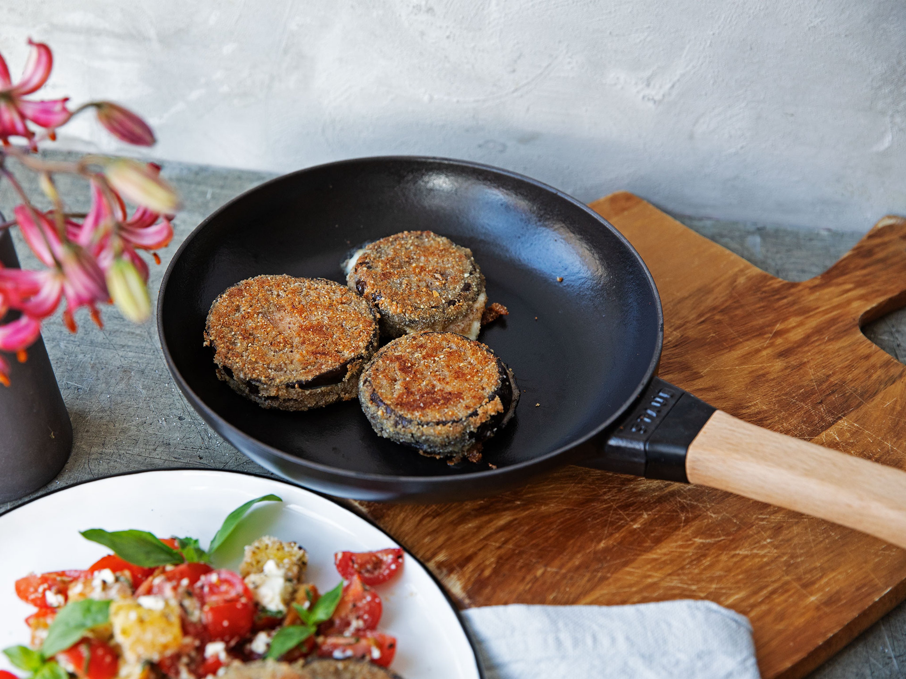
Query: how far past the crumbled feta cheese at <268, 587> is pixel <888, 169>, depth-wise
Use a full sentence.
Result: Along the optical axis, pixel <888, 169> is offset behind the crumbled feta cheese at <268, 587> by 24.8cm.
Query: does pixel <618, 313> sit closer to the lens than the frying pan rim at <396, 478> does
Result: no
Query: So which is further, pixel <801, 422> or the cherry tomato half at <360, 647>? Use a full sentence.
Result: Given pixel <801, 422> and the cherry tomato half at <360, 647>, the farther one from the lens is pixel <801, 422>.
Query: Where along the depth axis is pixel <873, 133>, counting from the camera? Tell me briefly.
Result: The range from the camera to pixel <873, 133> is 67.9cm.
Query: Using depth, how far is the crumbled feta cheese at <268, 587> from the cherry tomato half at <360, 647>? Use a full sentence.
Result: The direct distance between the crumbled feta cheese at <268, 587> and the cherry tomato half at <360, 647> works out to 4.6cm.
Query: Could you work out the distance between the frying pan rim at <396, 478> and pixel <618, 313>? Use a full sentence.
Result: distance from the frying pan rim at <396, 478> to pixel <618, 313> is roughly 18.5cm
